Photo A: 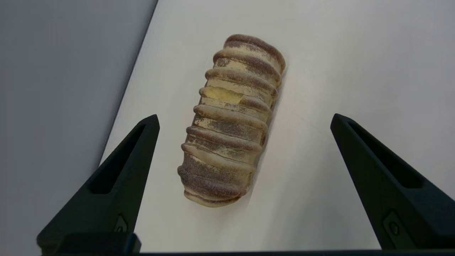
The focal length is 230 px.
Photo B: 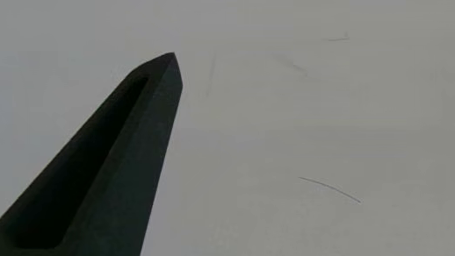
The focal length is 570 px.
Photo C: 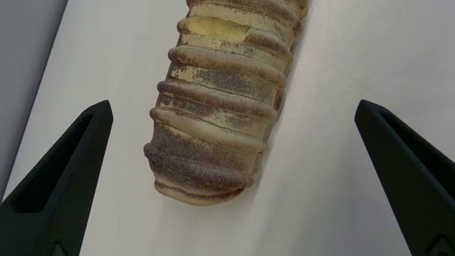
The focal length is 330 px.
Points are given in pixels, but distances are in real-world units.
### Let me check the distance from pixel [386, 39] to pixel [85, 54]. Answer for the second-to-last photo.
roughly 0.171m

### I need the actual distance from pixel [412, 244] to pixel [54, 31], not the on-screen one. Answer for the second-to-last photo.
It's about 0.251m.

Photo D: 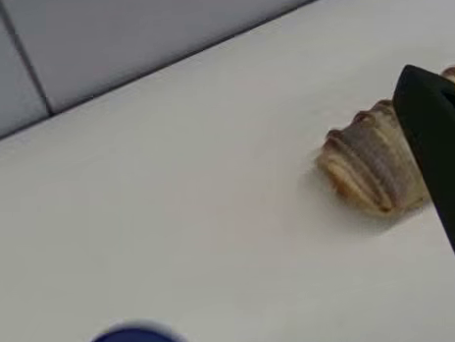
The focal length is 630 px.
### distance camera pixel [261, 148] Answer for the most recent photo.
The depth is 0.460m.

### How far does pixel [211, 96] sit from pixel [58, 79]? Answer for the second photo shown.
That's roughly 0.087m.

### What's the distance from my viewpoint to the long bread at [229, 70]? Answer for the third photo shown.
0.164m from the camera.

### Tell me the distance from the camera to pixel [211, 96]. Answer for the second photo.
0.301m, roughly.

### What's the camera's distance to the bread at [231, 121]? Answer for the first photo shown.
I'd say 0.182m.

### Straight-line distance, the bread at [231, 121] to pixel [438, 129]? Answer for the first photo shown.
That's roughly 0.160m.

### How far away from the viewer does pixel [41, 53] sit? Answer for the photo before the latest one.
Close to 0.238m.

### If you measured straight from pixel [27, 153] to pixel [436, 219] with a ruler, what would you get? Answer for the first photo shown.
Just about 0.271m.

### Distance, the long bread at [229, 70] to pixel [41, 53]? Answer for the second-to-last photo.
Looks like 0.162m.

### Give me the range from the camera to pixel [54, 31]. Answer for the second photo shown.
Looks like 0.367m.

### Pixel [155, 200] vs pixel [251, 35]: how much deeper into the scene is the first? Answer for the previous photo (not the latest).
Pixel [155, 200] sits 0.056m further back.

